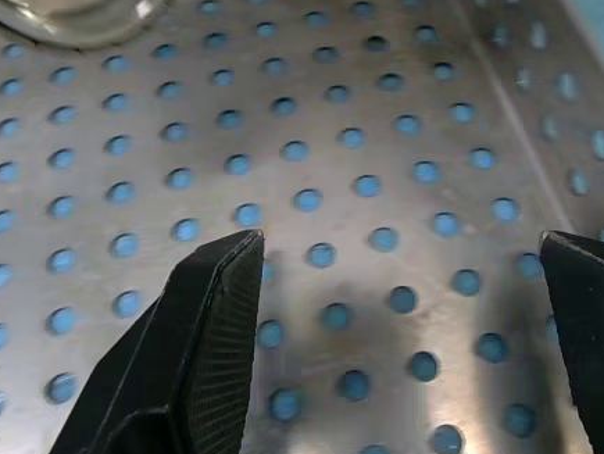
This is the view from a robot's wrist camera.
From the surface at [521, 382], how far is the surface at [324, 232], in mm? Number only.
51

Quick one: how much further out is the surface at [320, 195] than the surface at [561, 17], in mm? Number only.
24

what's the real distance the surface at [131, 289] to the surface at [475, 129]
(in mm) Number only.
89

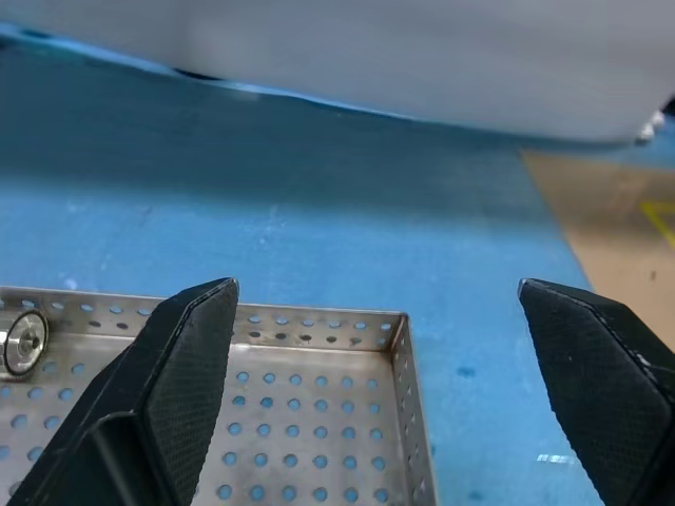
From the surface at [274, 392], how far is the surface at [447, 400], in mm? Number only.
97

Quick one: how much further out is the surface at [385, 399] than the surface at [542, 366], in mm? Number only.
139

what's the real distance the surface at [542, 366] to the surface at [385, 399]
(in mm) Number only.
150

